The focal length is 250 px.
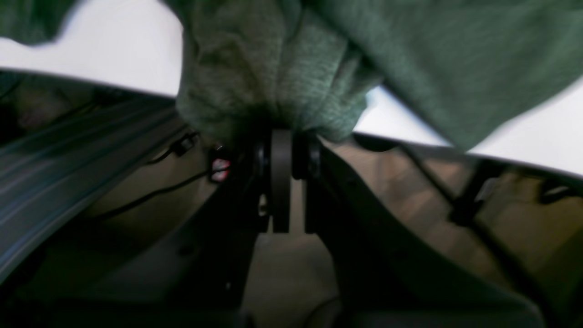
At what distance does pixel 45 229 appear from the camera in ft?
0.596

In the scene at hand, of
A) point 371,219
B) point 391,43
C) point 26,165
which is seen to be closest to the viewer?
point 371,219

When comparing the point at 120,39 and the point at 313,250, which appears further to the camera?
the point at 313,250

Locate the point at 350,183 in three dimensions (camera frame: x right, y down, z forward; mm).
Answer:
(19, 6, 82)

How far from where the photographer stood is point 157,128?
12.71 inches

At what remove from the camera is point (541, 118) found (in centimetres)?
13.8

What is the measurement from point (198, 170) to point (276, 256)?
0.534 m

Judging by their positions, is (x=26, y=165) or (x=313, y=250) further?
(x=313, y=250)

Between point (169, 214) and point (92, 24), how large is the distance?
3.697 ft

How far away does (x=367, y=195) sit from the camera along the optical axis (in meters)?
0.076

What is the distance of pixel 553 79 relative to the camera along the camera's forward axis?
0.127 m

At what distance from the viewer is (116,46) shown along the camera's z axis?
125 millimetres

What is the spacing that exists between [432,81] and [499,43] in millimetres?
35

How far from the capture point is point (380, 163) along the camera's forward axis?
0.997m

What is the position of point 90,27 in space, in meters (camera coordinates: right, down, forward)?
(-0.099, -0.067, 0.121)

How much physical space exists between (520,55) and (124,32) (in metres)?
0.198

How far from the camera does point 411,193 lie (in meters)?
1.057
